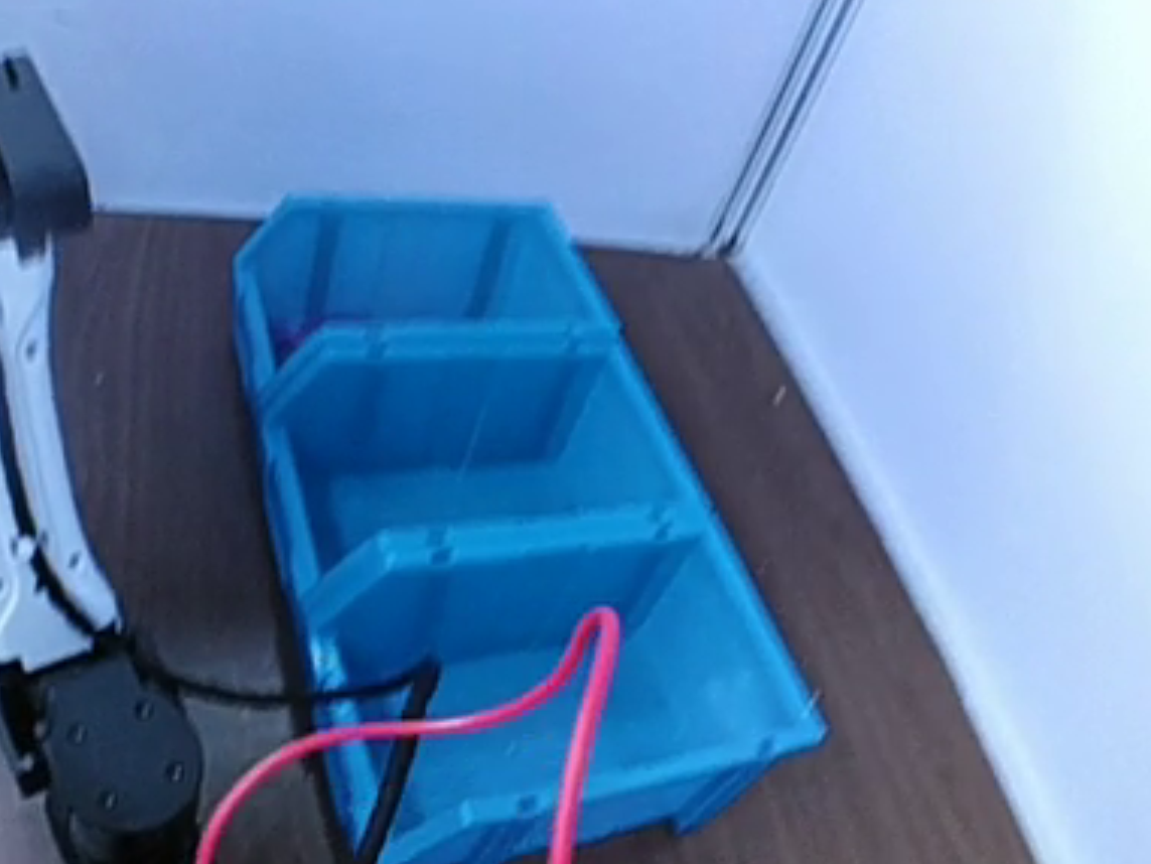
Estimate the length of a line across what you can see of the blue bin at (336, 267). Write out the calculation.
Real size ≈ 24.4 cm
Opposite edges: (235, 309), (567, 241)
Size in the image = √((567 − 235)² + (309 − 241)²) = 339 px
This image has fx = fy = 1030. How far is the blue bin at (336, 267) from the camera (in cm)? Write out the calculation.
Depth = focal length × real size ÷ size in the image = 1030 × 24.4 ÷ 339 = 74.1 cm
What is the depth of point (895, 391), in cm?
84.4
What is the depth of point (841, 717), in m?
0.660
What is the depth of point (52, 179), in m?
0.332
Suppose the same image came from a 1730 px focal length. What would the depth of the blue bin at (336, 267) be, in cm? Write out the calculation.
Depth = focal length × real size ÷ size in the image = 1730 × 24.4 ÷ 339 = 124.5 cm
